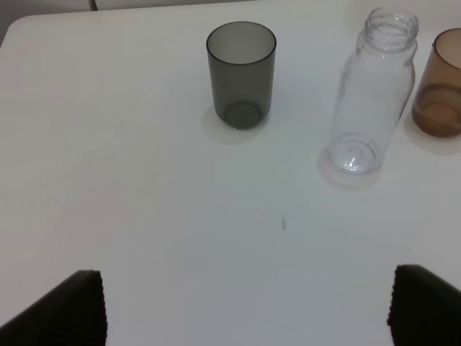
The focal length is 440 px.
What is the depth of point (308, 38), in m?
0.584
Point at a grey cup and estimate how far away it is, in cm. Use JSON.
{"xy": [241, 73], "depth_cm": 41.6}
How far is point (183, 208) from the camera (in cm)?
42.0
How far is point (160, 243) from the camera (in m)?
0.397
